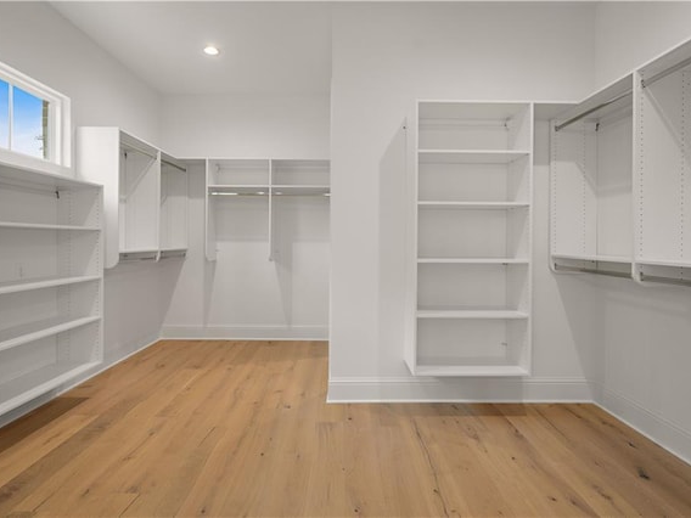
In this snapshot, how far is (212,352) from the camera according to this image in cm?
429

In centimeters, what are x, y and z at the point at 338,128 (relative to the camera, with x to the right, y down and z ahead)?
(-5, -91, 292)

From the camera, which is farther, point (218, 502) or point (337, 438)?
point (337, 438)

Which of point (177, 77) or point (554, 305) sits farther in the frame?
point (177, 77)

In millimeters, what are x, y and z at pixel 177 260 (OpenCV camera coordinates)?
(-1964, 21, 4857)

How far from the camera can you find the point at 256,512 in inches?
67.2

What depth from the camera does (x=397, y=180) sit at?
2919 mm

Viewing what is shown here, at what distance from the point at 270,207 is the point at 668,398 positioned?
360 cm

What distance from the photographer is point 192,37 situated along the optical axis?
3.47 metres

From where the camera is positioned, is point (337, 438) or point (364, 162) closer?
point (337, 438)

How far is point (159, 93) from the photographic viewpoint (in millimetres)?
4707

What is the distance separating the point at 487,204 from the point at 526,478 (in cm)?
151

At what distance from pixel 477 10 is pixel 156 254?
3400mm

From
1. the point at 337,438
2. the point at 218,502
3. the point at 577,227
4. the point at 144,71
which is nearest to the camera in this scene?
the point at 218,502

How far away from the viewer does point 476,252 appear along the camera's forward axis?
2.95m

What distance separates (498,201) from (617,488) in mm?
1775

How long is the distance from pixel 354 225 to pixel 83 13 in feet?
8.52

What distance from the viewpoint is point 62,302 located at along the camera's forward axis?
9.84 feet

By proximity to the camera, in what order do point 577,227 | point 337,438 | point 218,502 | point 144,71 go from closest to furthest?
point 218,502
point 337,438
point 577,227
point 144,71

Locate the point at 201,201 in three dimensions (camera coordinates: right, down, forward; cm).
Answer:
(-168, -68, 487)

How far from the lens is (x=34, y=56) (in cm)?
288

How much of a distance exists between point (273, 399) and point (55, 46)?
120 inches

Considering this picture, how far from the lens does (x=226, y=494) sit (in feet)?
6.01
